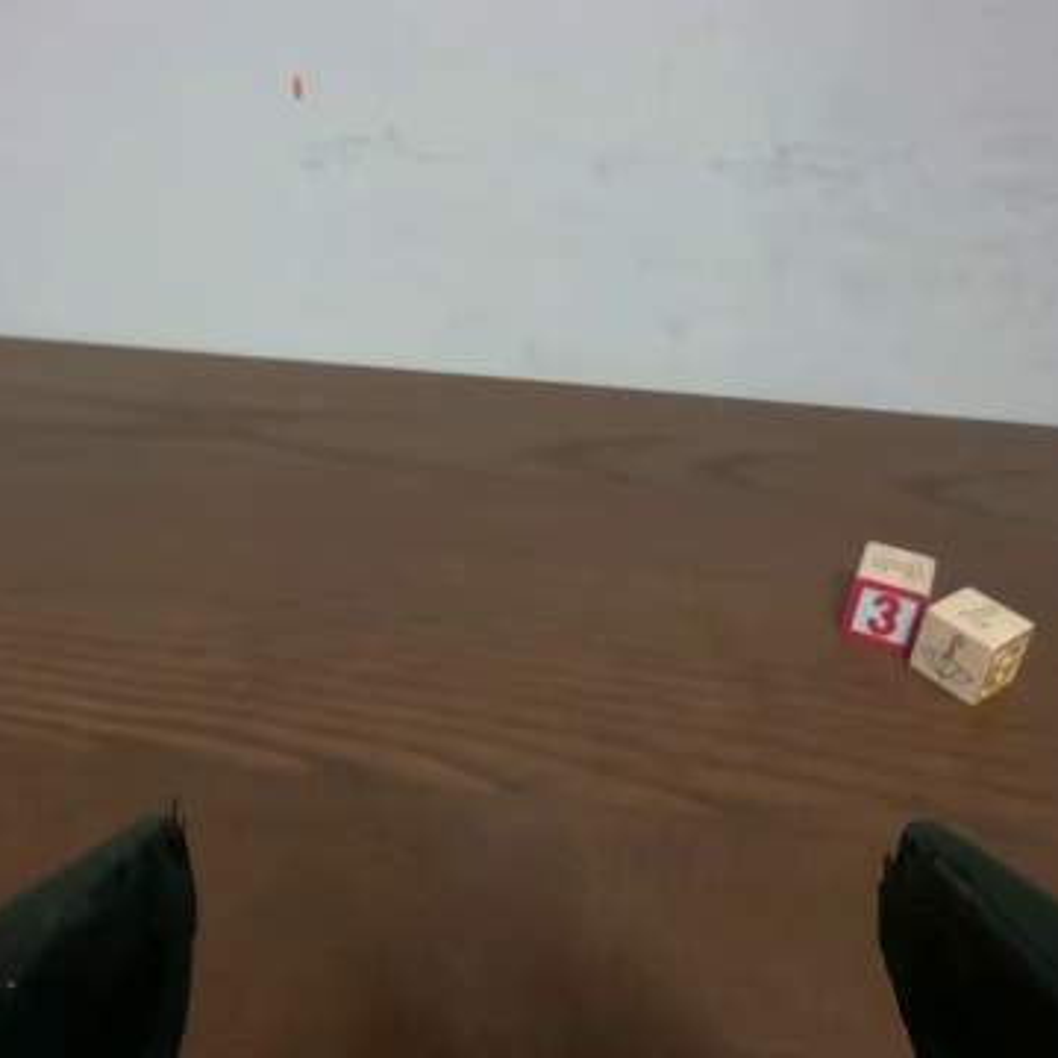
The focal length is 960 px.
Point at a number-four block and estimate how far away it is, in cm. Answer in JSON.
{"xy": [891, 592], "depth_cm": 38.5}
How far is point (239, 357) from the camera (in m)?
0.611
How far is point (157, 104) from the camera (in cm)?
53.4
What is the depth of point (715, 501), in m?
0.490
